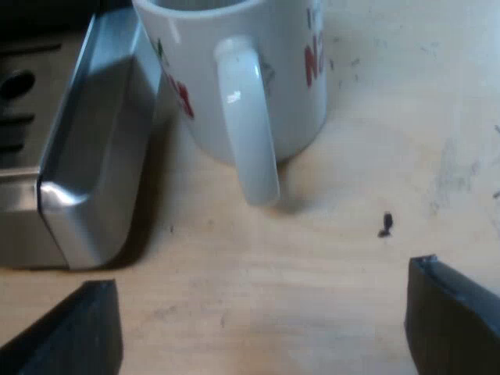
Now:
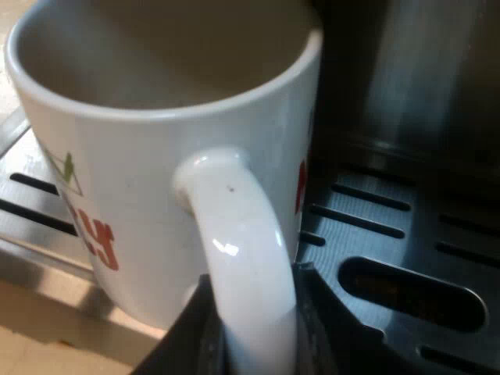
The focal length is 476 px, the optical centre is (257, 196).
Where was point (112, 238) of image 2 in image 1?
moved
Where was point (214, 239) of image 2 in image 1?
moved
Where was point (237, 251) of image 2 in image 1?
moved
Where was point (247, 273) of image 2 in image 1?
moved
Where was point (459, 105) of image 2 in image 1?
out of view
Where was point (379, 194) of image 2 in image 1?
out of view
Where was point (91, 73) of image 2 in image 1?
out of view
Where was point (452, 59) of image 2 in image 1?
out of view
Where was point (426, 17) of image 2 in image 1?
out of view
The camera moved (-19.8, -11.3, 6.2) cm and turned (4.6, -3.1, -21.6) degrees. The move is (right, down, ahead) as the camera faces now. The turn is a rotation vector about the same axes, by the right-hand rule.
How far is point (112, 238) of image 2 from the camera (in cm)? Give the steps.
In image 1: it moved, so can't triangulate
Estimated depth ≈ 12.9 cm
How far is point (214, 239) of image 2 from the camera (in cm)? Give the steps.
In image 1: it moved, so can't triangulate
Estimated depth ≈ 8.8 cm
